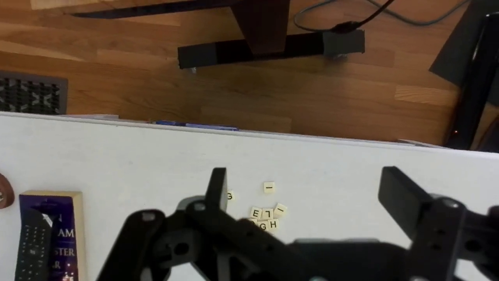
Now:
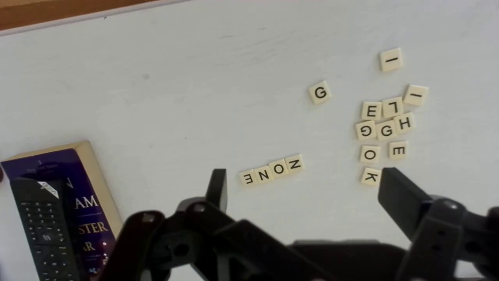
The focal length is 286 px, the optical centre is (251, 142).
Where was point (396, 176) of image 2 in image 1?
on the gripper
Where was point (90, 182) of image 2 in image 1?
[74, 220]
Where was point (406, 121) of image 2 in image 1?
[274, 223]
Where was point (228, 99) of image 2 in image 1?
[175, 187]
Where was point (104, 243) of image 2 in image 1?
[68, 264]
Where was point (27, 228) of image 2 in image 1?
[21, 242]
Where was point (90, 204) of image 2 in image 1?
[69, 235]
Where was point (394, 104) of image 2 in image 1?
[268, 212]
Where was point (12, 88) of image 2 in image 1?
[44, 150]
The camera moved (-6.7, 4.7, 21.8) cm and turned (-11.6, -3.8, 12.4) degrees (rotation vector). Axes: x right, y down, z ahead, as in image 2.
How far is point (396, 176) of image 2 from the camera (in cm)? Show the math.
Same point in image 1: it moves with the camera, so can't triangulate
Estimated depth ≈ 14.3 cm
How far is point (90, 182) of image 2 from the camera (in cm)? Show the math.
Same point in image 1: (74, 220)
Lens distortion: small
With the camera's turn undone = (74, 220) rotated by (11.6, 3.8, -12.4) degrees = (119, 190)
Parallax in x = 119 - 90 = 29 px
Pixels from centre = 119 - 251 = -132 px
Depth = (focal length * move right - pixels from centre * move ahead) / parallax = (286 * (-6.7) - (-132) * 21.8) / 29 = (-1916.2 - (-2877.6)) / 29 = 961.4 / 29 = 33.2 cm
